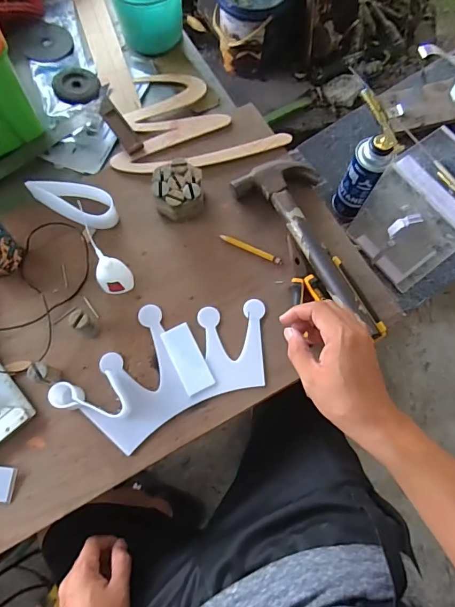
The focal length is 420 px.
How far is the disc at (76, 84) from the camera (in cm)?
70.3
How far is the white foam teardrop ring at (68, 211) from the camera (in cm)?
60.5
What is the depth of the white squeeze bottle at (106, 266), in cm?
52.9
